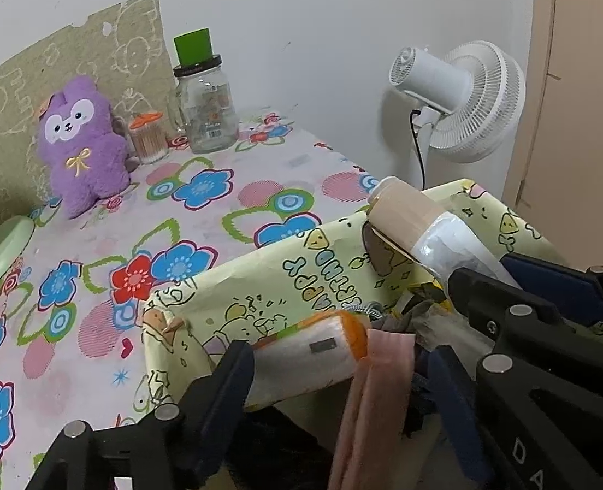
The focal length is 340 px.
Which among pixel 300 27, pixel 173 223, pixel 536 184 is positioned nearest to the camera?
pixel 173 223

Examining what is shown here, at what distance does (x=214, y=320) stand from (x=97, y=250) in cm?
28.2

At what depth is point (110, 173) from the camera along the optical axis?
1.413ft

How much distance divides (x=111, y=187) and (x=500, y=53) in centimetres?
72.8

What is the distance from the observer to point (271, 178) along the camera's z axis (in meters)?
0.404

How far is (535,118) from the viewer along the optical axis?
870 millimetres

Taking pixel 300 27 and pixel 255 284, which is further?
pixel 300 27

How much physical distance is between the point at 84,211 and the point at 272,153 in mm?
299

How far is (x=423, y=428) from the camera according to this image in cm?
14.3

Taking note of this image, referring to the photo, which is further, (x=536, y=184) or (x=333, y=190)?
(x=536, y=184)

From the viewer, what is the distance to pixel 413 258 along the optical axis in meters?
0.141

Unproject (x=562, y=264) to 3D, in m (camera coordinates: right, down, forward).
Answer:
(0.126, 0.008, 0.128)

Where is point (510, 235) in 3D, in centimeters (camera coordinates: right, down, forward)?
(11.1, -0.6, 15.5)

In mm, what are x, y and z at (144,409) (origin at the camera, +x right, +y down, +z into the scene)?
(-117, 116, 204)

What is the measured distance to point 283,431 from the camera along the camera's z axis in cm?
12.7

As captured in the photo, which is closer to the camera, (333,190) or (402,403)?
(402,403)

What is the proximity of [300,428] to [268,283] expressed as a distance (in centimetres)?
7.0

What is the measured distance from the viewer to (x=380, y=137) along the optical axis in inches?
31.43

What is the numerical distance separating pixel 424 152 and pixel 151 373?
695 millimetres

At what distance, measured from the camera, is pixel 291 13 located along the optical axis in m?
0.530

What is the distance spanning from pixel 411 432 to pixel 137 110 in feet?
2.015

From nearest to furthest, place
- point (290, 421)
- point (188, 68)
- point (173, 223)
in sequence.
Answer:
point (290, 421) < point (173, 223) < point (188, 68)

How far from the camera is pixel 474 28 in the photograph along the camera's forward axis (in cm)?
68.4
